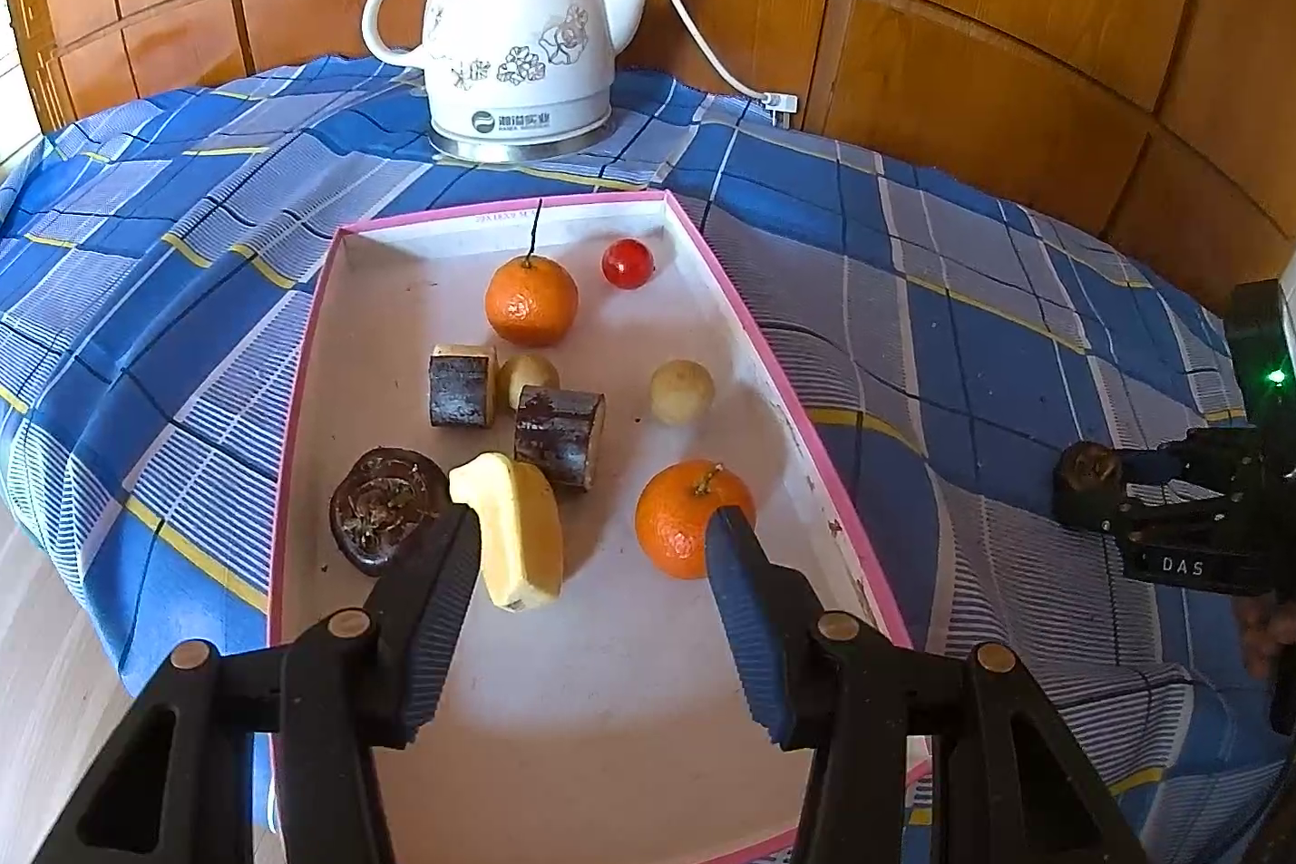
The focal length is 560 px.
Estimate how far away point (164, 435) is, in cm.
21.0
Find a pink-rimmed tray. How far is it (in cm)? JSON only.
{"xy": [592, 759], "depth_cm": 13.7}
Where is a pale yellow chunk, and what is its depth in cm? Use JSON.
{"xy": [521, 558], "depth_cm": 14.9}
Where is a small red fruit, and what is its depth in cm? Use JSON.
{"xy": [628, 264], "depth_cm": 26.9}
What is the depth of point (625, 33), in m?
0.364
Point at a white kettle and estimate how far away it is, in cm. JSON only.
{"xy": [527, 34], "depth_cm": 32.3}
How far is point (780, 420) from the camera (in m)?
0.206
